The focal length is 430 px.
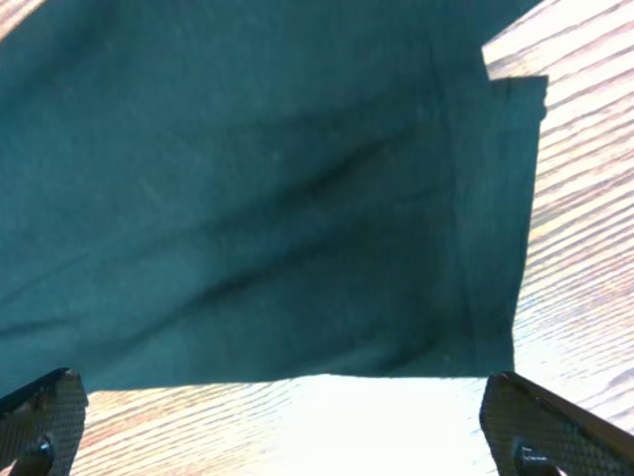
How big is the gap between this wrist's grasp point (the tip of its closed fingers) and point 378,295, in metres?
0.122

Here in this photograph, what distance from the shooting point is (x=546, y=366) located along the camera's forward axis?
0.721 ft

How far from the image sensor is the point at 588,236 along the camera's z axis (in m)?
0.201

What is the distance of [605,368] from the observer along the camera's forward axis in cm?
21.9

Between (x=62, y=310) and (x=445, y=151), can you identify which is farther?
(x=62, y=310)

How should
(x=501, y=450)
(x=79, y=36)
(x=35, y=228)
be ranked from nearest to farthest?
(x=501, y=450) → (x=79, y=36) → (x=35, y=228)

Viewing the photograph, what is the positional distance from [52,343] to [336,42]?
8.51 inches

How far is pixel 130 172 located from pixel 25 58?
7.1cm

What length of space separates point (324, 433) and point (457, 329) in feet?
0.303

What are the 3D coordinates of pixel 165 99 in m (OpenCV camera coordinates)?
(-0.069, -0.063, 0.191)

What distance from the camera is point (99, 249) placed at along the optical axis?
21.3 cm

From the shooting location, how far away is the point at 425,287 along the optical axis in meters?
0.209

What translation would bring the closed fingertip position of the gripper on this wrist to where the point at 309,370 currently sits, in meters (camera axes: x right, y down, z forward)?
(0.004, 0.035, 0.131)

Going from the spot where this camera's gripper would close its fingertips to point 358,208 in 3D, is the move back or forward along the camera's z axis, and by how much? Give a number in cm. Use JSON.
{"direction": "forward", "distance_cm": 10.6}

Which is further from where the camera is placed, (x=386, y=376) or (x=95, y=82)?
(x=386, y=376)

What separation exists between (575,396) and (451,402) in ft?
0.197

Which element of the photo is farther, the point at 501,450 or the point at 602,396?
the point at 602,396

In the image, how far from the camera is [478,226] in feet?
0.660

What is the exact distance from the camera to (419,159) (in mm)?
194

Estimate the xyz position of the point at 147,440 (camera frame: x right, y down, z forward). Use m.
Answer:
(-0.100, 0.119, 0.244)

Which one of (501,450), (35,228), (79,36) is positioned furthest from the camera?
(35,228)

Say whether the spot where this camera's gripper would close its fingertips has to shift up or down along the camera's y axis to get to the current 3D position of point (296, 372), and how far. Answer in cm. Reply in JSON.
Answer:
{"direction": "down", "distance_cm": 3.6}

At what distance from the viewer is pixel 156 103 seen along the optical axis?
0.192 metres

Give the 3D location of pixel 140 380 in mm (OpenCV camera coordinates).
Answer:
(-98, 79, 231)

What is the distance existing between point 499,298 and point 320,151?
0.360 feet

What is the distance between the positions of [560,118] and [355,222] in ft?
0.316

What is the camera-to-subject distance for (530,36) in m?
0.180
